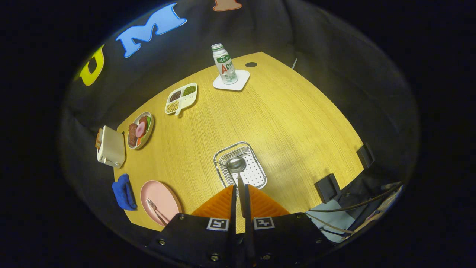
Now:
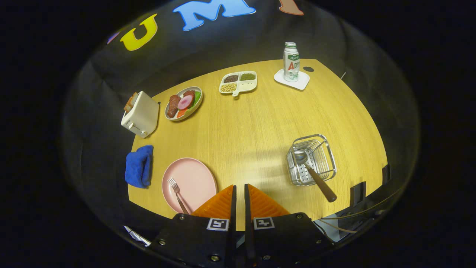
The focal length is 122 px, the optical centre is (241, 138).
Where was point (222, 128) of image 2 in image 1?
[172, 148]
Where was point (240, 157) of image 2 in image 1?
[189, 172]
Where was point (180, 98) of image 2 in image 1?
[137, 126]
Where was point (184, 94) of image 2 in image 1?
[139, 121]
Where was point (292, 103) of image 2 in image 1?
[230, 108]
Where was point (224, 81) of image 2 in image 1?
[170, 100]
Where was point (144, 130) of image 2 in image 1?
[117, 162]
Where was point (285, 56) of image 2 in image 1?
[215, 60]
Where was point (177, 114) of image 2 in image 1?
[137, 142]
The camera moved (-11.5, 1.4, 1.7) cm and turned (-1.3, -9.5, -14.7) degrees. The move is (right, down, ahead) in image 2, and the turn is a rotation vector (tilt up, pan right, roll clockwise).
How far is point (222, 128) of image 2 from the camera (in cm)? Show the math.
Same point in image 1: (172, 148)
Lens distortion: too large to triangulate
Depth by eye ≈ 39.2 cm
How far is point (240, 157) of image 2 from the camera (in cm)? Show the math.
Same point in image 1: (189, 172)
Lens distortion: too large to triangulate
Depth by eye ≈ 32.7 cm
